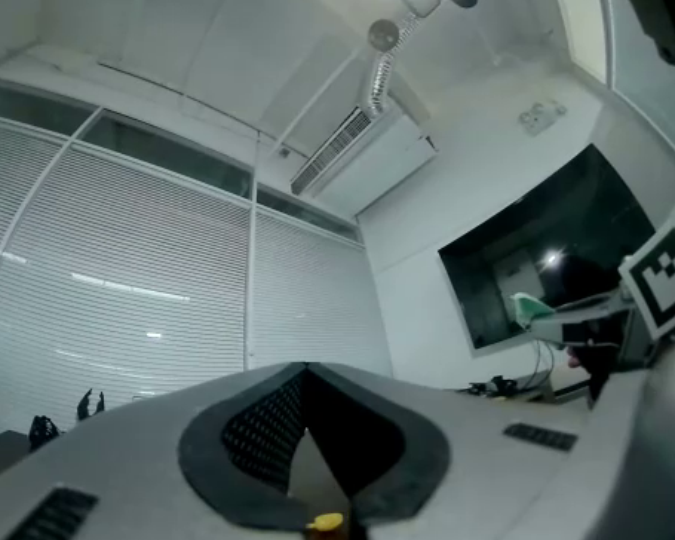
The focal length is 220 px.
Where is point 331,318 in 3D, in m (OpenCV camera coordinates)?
(-0.039, 0.352, 1.621)

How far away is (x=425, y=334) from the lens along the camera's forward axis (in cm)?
175.0

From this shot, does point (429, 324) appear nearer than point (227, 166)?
No

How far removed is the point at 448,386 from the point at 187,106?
3.082 meters

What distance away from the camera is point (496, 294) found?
4.157 ft

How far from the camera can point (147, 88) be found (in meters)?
1.102

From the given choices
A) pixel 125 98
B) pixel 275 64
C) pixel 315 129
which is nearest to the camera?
pixel 125 98

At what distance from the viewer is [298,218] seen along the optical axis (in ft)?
6.133

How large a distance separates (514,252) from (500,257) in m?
0.086

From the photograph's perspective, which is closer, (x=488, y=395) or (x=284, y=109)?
(x=488, y=395)

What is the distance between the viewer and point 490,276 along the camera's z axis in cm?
130.7

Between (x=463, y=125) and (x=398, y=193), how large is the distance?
912mm

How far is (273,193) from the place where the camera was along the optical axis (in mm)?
1769

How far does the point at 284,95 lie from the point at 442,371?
268.5cm

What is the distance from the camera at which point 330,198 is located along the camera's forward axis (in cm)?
211.6

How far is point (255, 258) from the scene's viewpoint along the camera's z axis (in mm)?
1357

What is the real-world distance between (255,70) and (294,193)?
1.162 m

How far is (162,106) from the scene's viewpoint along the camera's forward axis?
3.839 ft

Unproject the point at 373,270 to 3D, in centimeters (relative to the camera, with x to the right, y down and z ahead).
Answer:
(35.7, 0.9, 225.4)

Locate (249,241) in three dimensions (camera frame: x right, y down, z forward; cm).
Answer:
(-56.6, -18.5, 137.0)

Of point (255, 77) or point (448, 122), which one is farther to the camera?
point (448, 122)

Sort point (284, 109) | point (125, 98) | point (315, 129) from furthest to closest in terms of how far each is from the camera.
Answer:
point (315, 129), point (284, 109), point (125, 98)

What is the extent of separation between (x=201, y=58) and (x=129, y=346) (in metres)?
2.145
